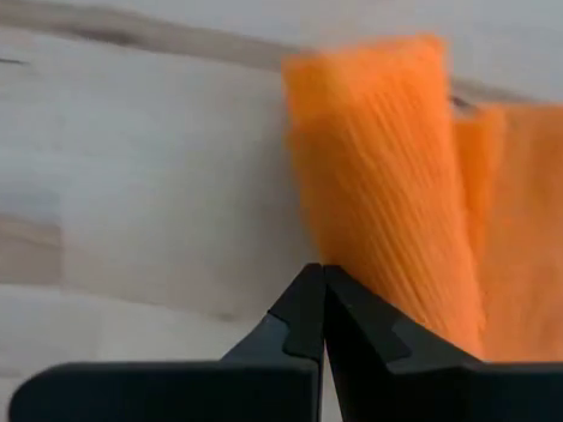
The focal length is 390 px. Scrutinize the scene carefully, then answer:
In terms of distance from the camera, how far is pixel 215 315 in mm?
150

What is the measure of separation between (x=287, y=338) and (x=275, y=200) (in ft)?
0.250

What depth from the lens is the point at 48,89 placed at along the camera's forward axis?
0.128m

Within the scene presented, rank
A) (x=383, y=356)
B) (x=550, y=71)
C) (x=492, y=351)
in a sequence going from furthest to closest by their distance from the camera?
(x=492, y=351) → (x=550, y=71) → (x=383, y=356)

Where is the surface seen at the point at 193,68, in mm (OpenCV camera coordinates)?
(-28, -46, 126)

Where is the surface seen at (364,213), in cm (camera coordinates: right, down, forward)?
(2.2, 0.1, 10.2)

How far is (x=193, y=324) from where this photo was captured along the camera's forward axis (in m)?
0.151

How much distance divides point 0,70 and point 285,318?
0.125 meters

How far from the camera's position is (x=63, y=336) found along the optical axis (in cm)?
15.4

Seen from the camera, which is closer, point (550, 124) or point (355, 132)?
point (355, 132)

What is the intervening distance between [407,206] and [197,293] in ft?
0.282

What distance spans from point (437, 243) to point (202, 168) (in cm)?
7.9

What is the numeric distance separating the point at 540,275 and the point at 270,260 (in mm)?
99

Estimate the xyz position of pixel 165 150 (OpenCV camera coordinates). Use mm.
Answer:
(-40, -21, 133)

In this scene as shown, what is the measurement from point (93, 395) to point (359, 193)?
3.07 inches

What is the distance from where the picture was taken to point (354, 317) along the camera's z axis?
0.242ft

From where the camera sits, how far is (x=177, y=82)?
127 millimetres

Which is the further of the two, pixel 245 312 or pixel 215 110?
pixel 245 312

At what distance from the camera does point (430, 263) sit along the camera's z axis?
0.336 ft

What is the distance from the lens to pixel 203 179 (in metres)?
0.136

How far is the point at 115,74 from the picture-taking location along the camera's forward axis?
12.7 centimetres

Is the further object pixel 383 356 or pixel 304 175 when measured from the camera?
pixel 304 175

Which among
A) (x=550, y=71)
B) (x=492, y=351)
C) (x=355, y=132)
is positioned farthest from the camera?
(x=492, y=351)
